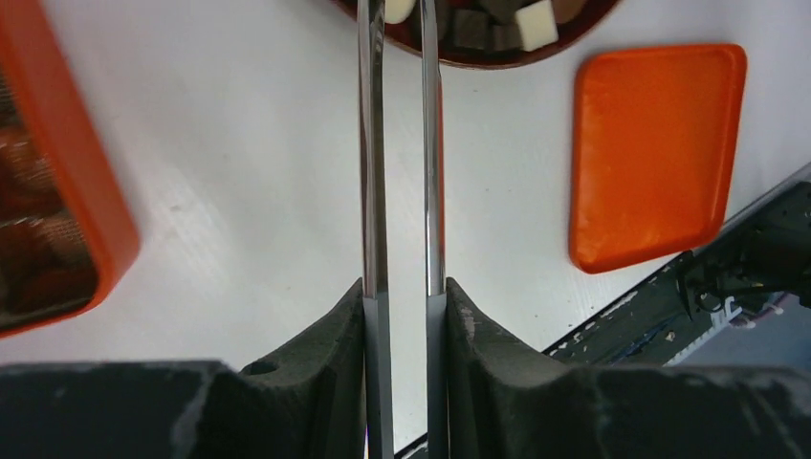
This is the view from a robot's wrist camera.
For a person standing where the camera is and facing the same way, which hand, left or right, is nearer to the orange lid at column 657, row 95?
Right.
To push the orange lid away from the gripper, which side of it should your hand go on, left or right, as seen from the camera?
Left.
